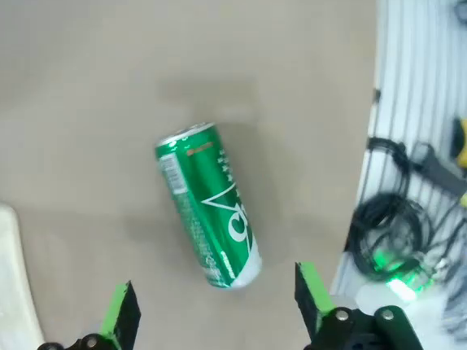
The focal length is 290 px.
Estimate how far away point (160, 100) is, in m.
0.236
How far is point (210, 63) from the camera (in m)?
0.232
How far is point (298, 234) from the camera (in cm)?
27.6
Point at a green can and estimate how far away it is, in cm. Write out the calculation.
Location: (194, 166)
Edge pixels: (181, 220), (239, 198)
Apparent size = sqrt((239 - 181)**2 + (220 - 198)**2) = 62 px
True size ~ 4.9 cm
Depth = focal length * true size / apparent size = 290 * 4.9 / 62 = 22.9 cm
